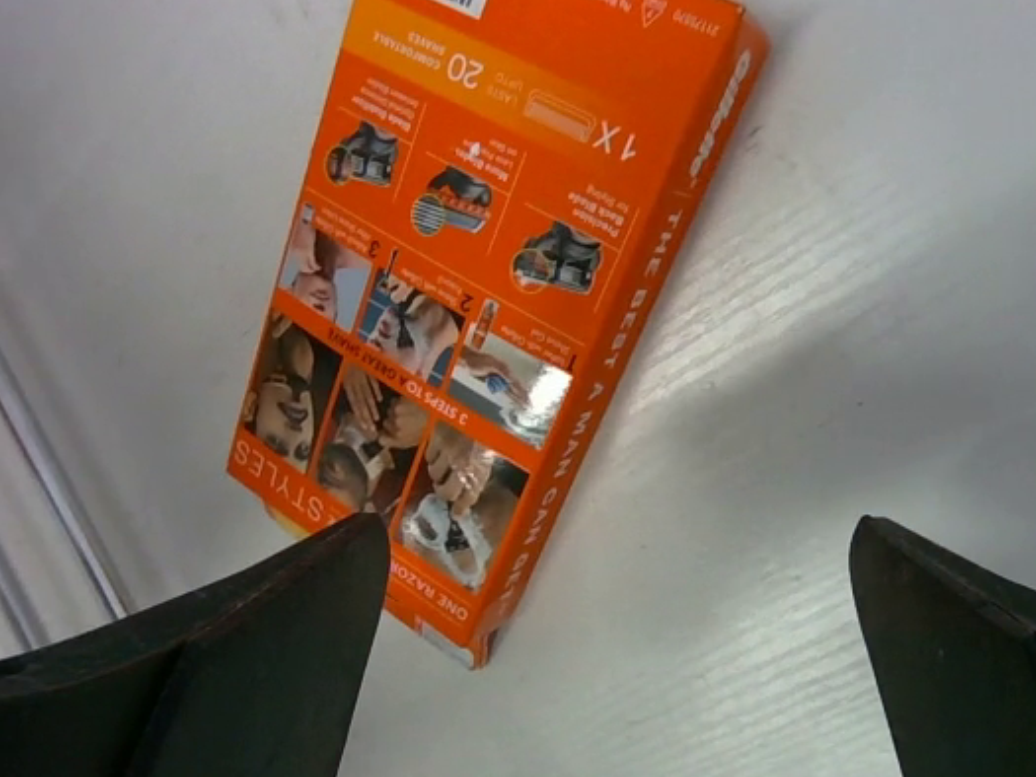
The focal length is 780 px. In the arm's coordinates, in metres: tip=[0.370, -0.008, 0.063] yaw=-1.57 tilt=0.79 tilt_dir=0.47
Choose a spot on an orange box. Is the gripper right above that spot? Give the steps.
Orange box: at (533, 109)
Going straight down, the gripper lands at: (703, 456)
Gap right in the picture ~ -0.036 m
Gap up in the picture ~ 0.085 m
Picture right, in the arm's axes = (cos(yaw), sin(yaw)) = (cos(-1.57), sin(-1.57)) = (0.001, -1.000)
Picture up, in the arm's axes = (-sin(yaw), cos(yaw)) = (1.000, 0.001)
Move = gap right * picture right + gap up * picture up = -0.036 * (0.001, -1.000) + 0.085 * (1.000, 0.001) = (0.085, 0.036) m
New position = tip + move = (0.370, -0.008) + (0.085, 0.036) = (0.455, 0.028) m
Distance to move = sqrt(0.085**2 + 0.036**2) = 0.092 m
Lined up (within 0.02 m)? 0.092 >= 0.02, so no
